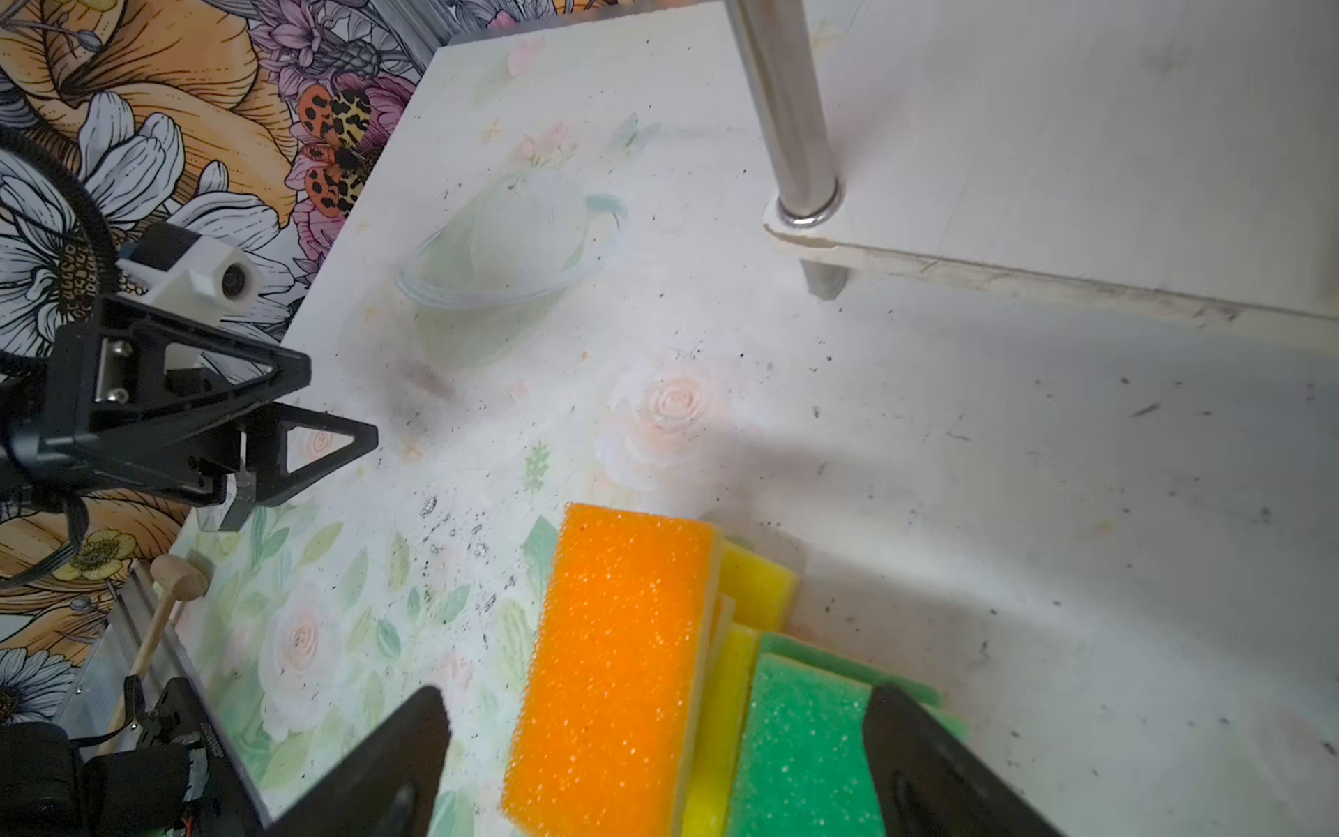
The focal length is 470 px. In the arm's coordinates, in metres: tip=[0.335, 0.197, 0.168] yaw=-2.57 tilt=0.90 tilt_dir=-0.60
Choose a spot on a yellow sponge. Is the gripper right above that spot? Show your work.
Yellow sponge: at (760, 582)
Where the gripper would land: (773, 666)
Gap right in the picture ≈ -0.013 m
Gap up in the picture ≈ 0.031 m
Picture right, in the arm's axes = (cos(yaw), sin(yaw)) = (cos(-2.57), sin(-2.57)) = (-0.841, -0.541)
Picture up, in the arm's axes = (-sin(yaw), cos(yaw)) = (0.541, -0.841)
Move = gap right × picture right + gap up × picture up = -0.013 × (-0.841, -0.541) + 0.031 × (0.541, -0.841) = (0.028, -0.019) m
Target = tip + move = (0.335, 0.197) + (0.028, -0.019) = (0.363, 0.178) m
Distance to move = √(0.028² + (-0.019)²) = 0.034 m
Lined up (within 0.02 m)? 0.034 ≥ 0.02, so no
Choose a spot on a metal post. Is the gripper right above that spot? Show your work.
Metal post: at (783, 77)
Where the gripper would land: (773, 666)
Gap right in the picture ≈ 0.034 m
Gap up in the picture ≈ 0.181 m
Picture right, in the arm's axes = (cos(yaw), sin(yaw)) = (cos(-2.57), sin(-2.57)) = (-0.841, -0.541)
Picture up, in the arm's axes = (-sin(yaw), cos(yaw)) = (0.541, -0.841)
Move = gap right × picture right + gap up × picture up = 0.034 × (-0.841, -0.541) + 0.181 × (0.541, -0.841) = (0.069, -0.171) m
Target = tip + move = (0.335, 0.197) + (0.069, -0.171) = (0.404, 0.026) m
Distance to move = √(0.069² + (-0.171)²) = 0.184 m
Lined up (within 0.02 m)? 0.184 ≥ 0.02, so no
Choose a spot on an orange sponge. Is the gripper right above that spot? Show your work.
Orange sponge: at (602, 745)
Where the gripper would land: (773, 666)
Gap right in the picture ≈ -0.059 m
Gap up in the picture ≈ -0.026 m
Picture right, in the arm's axes = (cos(yaw), sin(yaw)) = (cos(-2.57), sin(-2.57)) = (-0.841, -0.541)
Picture up, in the arm's axes = (-sin(yaw), cos(yaw)) = (0.541, -0.841)
Move = gap right × picture right + gap up × picture up = -0.059 × (-0.841, -0.541) + (-0.026) × (0.541, -0.841) = (0.036, 0.054) m
Target = tip + move = (0.335, 0.197) + (0.036, 0.054) = (0.371, 0.251) m
Distance to move = √(0.036² + 0.054²) = 0.065 m
Lined up (within 0.02 m)? 0.065 ≥ 0.02, so no
